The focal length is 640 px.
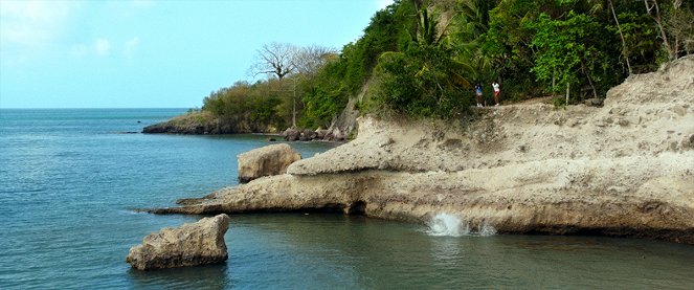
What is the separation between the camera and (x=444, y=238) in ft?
66.2

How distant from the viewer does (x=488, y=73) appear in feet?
100

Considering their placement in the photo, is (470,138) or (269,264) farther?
(470,138)

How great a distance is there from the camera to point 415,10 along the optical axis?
55.1 meters

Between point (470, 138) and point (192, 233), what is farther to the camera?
point (470, 138)

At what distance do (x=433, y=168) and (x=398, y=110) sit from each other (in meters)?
3.03

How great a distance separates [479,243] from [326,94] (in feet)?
188

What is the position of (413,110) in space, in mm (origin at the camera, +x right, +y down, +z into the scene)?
(2602, -1342, 24703)

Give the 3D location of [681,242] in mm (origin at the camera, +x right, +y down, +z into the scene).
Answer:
(9966, 2896, 18922)

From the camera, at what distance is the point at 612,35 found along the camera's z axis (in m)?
25.6

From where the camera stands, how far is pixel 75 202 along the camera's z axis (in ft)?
95.1

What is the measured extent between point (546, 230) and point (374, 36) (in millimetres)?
42900

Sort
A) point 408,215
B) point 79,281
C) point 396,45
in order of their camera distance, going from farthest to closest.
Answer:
point 396,45 > point 408,215 > point 79,281

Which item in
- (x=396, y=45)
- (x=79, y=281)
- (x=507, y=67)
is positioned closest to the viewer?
(x=79, y=281)

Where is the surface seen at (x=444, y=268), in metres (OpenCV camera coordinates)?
(2.58, 3.27, 16.83)

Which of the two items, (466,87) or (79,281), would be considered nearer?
(79,281)

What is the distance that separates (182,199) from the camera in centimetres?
2794

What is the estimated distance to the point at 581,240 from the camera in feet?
64.6

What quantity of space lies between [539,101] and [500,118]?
13.2 feet

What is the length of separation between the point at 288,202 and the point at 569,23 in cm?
1292

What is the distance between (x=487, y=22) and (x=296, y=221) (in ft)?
52.4

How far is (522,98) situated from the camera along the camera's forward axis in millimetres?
28984

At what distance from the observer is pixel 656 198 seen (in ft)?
61.8
